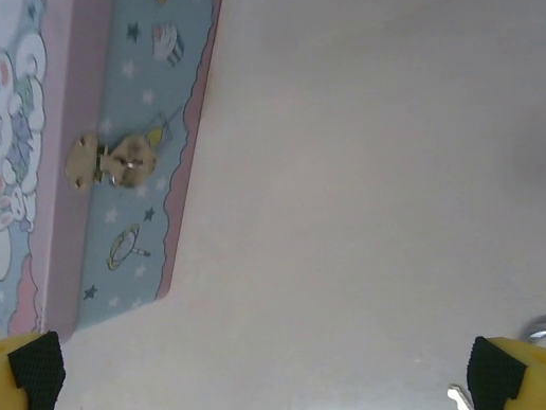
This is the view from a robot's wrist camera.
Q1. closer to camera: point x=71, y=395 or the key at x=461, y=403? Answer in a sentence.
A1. Measured from the camera, the closer of point x=71, y=395 and the key at x=461, y=403 is the key at x=461, y=403.

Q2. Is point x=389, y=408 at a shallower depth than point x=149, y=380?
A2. Yes

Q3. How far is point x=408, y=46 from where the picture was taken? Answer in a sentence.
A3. Point x=408, y=46 sits 148 millimeters from the camera.

